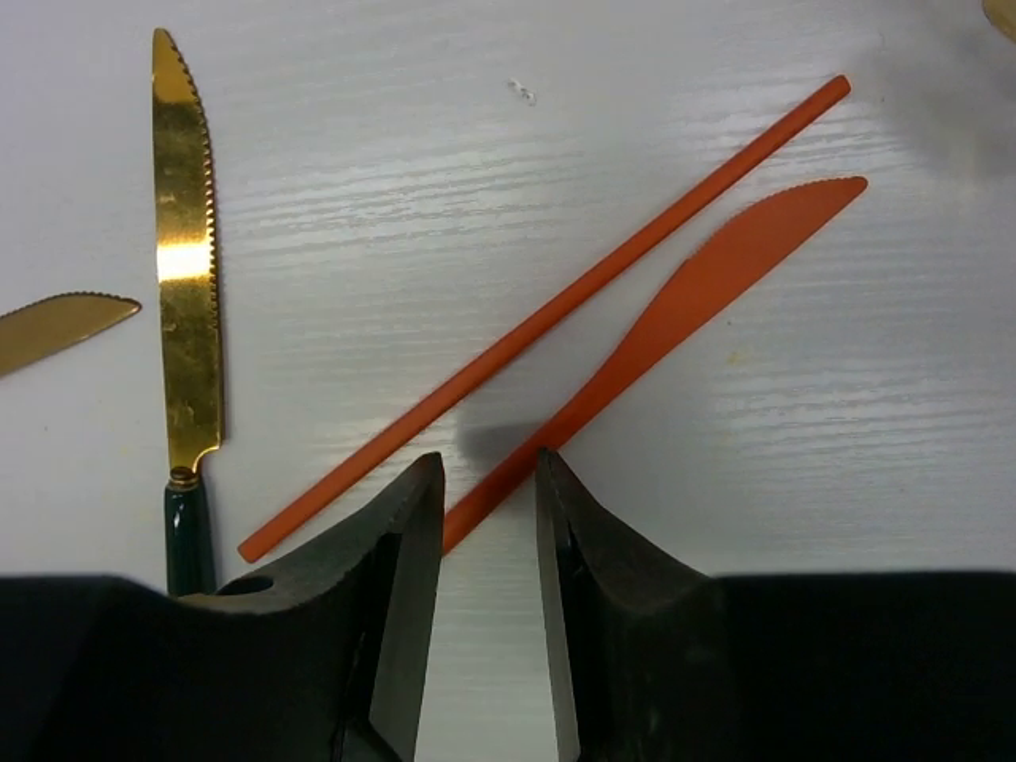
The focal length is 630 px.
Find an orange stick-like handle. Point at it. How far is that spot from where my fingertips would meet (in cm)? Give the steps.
Where the fingertips would meet: at (489, 466), depth ≈ 14.9 cm
Orange stick-like handle: at (556, 310), depth ≈ 14.6 cm
Forward = object depth − fingertip depth = 14.6 − 14.9 = -0.3 cm
Right of the fingertips ≈ 1.6 cm
Down from the fingertips ≈ -3.7 cm
Straight-line distance = √(forward² + right² + down²) = √((-0.3)² + 1.6² + (-3.7)²) = 4.0 cm
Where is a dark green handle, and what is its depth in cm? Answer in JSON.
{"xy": [188, 532], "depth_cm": 17.8}
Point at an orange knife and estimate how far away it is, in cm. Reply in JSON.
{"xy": [699, 294], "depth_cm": 14.0}
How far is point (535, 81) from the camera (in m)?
0.135
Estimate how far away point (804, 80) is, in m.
0.126
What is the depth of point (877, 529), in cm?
14.7
